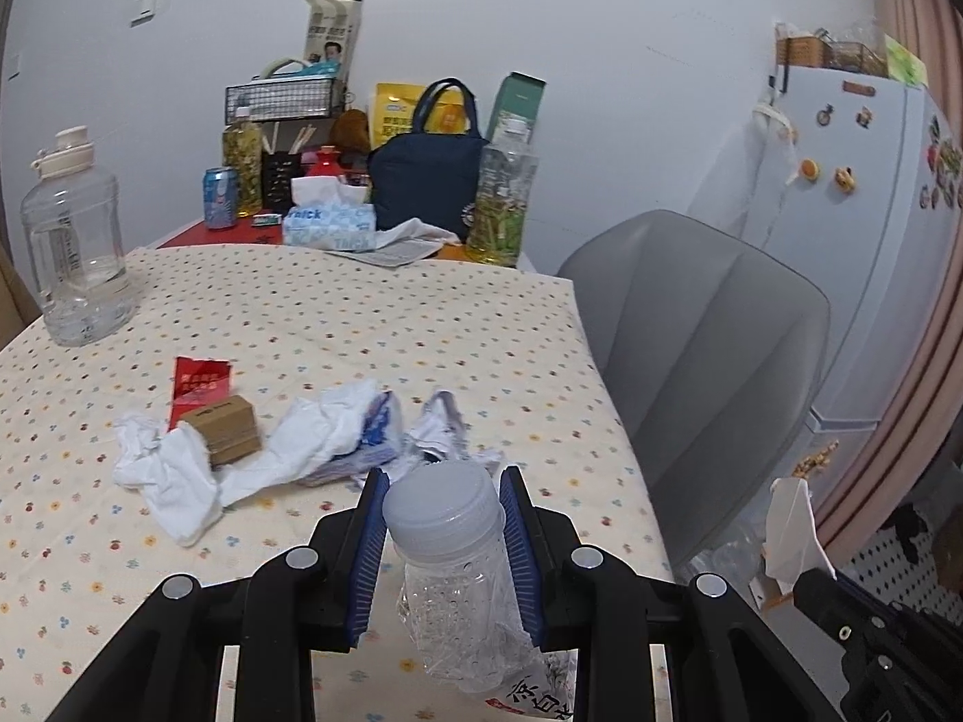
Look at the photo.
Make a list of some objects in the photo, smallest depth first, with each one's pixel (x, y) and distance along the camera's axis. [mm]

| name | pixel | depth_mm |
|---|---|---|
| white cloth | [171, 470] | 206 |
| small brown cardboard box | [228, 426] | 242 |
| red packet | [198, 384] | 280 |
| gray chair | [708, 350] | 540 |
| tissue pack | [329, 226] | 572 |
| blue can | [221, 184] | 622 |
| dark blue bag | [431, 178] | 647 |
| black wire basket | [287, 97] | 720 |

